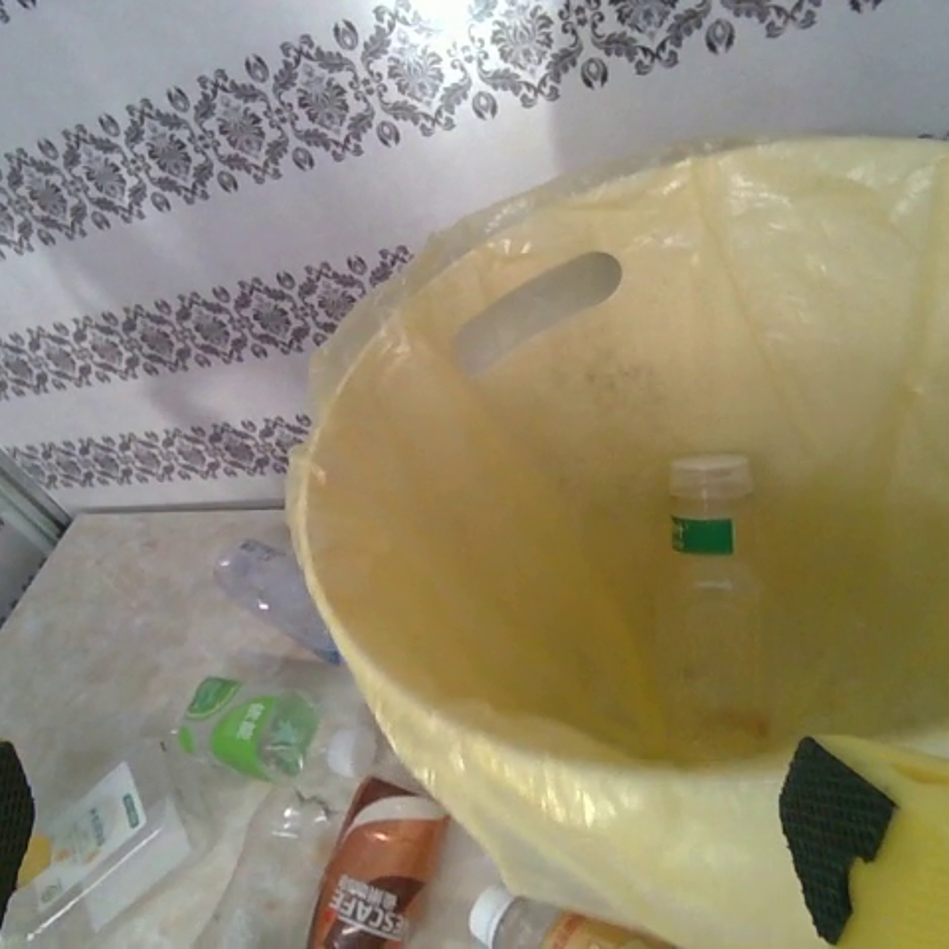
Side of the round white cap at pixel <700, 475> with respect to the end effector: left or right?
Going by the photo, right.
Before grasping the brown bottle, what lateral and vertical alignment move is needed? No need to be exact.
Approximately 1 centimetre left and 30 centimetres down.
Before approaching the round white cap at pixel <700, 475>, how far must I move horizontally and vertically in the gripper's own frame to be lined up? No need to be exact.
Move 15 centimetres right and 10 centimetres down.
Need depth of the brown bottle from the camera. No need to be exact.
About 42 centimetres.
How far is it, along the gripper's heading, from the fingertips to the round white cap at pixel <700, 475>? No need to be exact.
Approx. 29 centimetres.
